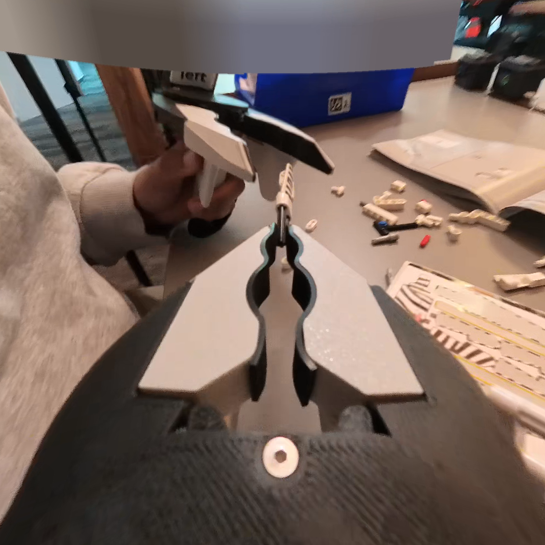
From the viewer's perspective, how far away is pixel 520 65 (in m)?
0.47

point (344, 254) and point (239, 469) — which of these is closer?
point (239, 469)

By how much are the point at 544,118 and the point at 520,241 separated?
13.77 inches

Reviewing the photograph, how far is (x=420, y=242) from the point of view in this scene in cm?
25.9

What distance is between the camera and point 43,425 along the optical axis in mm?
164

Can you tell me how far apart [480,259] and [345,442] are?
9.94 inches

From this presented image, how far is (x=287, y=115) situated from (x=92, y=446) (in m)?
0.52

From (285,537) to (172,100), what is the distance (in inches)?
9.77

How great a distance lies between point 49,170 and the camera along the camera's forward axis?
21.7 cm

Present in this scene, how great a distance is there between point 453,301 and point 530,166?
20.8 cm

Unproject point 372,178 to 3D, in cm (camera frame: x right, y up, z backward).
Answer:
(12.7, 12.0, -35.7)

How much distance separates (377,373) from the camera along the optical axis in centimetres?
6.9

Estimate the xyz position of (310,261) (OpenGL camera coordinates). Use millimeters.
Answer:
(14, 5, -105)

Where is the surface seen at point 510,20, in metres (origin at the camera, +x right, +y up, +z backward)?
(1.582, 1.669, -1.778)

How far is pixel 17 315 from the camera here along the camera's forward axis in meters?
0.18

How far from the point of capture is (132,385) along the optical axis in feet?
0.22

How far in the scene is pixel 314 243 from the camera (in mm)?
115

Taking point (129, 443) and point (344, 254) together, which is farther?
point (344, 254)

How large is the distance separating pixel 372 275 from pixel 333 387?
188 millimetres

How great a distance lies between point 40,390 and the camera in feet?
0.55
